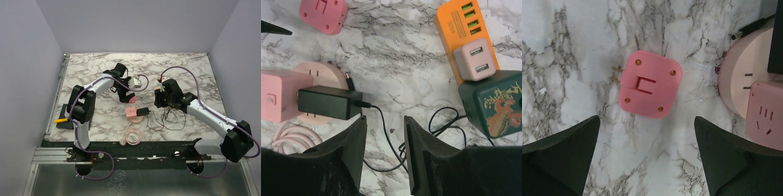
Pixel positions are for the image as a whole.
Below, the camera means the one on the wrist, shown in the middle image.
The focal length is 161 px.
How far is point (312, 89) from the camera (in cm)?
21.0
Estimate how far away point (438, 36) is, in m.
0.234
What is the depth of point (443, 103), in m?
0.249
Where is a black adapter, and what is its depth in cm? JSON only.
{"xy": [326, 102], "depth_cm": 19.8}
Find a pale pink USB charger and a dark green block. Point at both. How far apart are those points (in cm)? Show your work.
Pale pink USB charger: pixel (475, 59), depth ~ 16.2 cm
Dark green block: pixel (495, 102), depth ~ 15.2 cm
Difference across the image ~ 4.6 cm
Depth difference = 16.2 - 15.2 = 1.0 cm
Distance = sqrt(difference across the image**2 + depth difference**2) = sqrt(4.6**2 + 1.0**2) = 4.7 cm
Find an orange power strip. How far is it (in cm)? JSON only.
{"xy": [465, 33], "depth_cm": 20.0}
